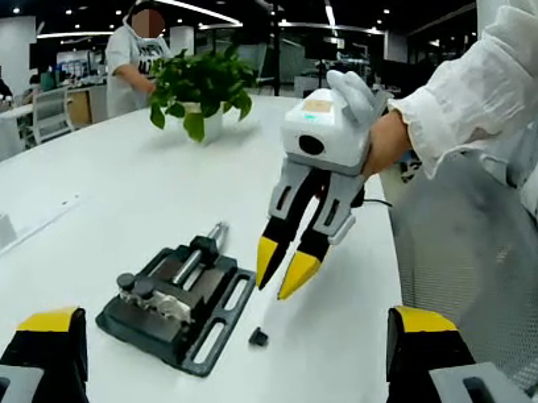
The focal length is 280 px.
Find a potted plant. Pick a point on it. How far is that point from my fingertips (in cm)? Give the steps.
Where the fingertips would meet: at (238, 324), depth ~ 11.6 cm
Potted plant: at (201, 92), depth ~ 74.5 cm
Forward = object depth - fingertip depth = 74.5 - 11.6 = 62.9 cm
Right of the fingertips ~ -8.7 cm
Down from the fingertips ~ -34.5 cm
Total distance = sqrt(forward**2 + right**2 + down**2) = sqrt(62.9**2 + (-8.7)**2 + (-34.5)**2) = 72.3 cm
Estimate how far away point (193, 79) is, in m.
0.741
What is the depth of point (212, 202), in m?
0.513
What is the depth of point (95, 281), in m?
0.319
